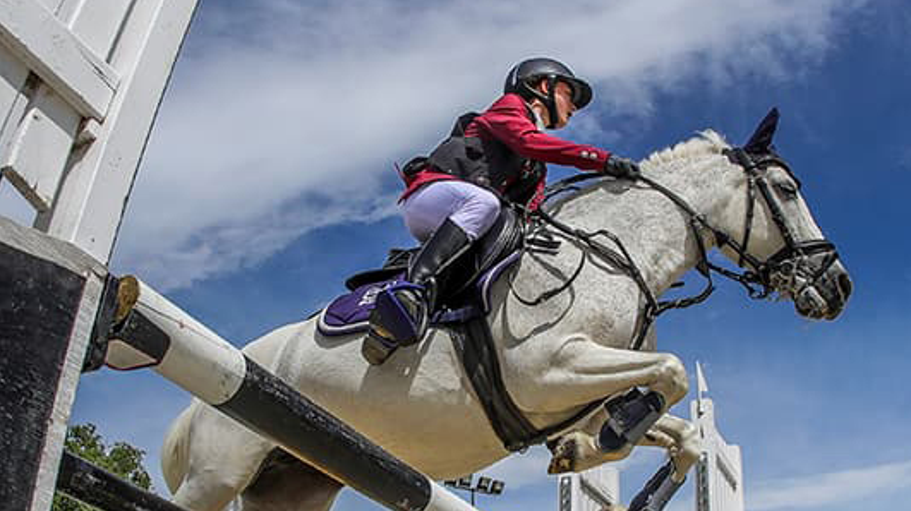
Input: Hey, how wide's the rider? In feet, please.
Output: 1.2 feet
Input: Next, the distance between the rider at [481, 187] and the white horse at [530, 352]. In feet, please.
Output: 1.8 feet
Input: How far into the scene is the bridle, counting from the camera? In feet, please.
Output: 15.7 feet
